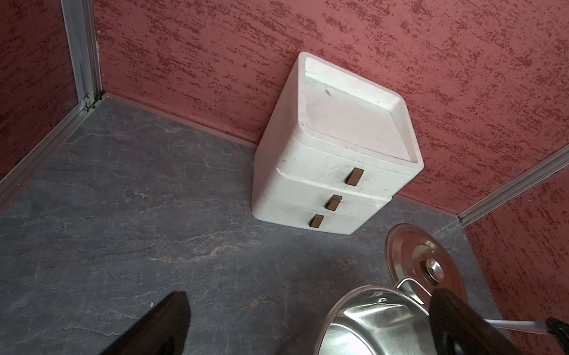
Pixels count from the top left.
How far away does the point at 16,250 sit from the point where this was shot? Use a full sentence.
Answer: The point at 16,250 appears at a camera distance of 39.6 centimeters.
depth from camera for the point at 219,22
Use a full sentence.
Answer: The point at 219,22 sits 48.4 centimeters from the camera.
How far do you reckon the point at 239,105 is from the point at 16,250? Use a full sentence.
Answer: The direct distance between the point at 239,105 and the point at 16,250 works out to 43.2 centimeters.
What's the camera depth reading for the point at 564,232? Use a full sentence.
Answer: The distance between the lens and the point at 564,232 is 62.4 centimeters.
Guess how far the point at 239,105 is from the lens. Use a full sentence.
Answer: The point at 239,105 appears at a camera distance of 62.1 centimeters.
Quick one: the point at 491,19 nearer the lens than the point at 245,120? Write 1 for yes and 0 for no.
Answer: 1
